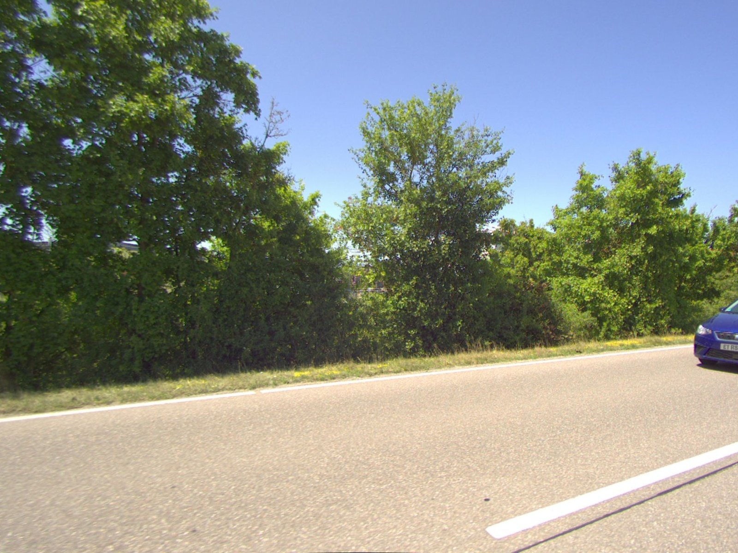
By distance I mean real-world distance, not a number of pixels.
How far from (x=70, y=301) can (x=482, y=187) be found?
8744 mm

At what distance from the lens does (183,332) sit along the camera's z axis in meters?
7.99

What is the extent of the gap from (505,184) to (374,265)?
12.4 feet

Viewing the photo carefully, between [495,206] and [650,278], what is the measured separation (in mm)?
8853

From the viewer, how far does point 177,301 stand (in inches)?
316

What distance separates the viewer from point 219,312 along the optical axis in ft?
27.2

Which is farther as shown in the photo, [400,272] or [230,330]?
[400,272]

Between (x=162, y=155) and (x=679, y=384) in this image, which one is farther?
(x=162, y=155)

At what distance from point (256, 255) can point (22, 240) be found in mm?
3548

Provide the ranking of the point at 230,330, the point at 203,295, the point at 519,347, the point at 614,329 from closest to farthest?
the point at 203,295, the point at 230,330, the point at 519,347, the point at 614,329

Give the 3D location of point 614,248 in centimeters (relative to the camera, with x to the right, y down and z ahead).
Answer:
(789, -87, 1471)

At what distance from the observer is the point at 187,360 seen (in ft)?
26.7

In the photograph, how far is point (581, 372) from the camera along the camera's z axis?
7.37m

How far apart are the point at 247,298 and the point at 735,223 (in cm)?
2200

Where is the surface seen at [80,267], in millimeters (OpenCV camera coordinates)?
(-4421, -129, 6908)

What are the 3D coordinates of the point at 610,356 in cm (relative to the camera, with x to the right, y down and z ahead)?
(474, 152, 894)

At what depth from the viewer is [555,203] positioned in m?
17.6

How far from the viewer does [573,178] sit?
1655cm

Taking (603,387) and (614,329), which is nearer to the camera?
(603,387)

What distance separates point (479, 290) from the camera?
36.8 feet

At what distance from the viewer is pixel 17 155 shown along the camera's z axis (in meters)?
6.81

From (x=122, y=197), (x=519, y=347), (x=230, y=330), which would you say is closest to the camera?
(x=122, y=197)

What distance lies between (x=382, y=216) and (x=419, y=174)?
208cm
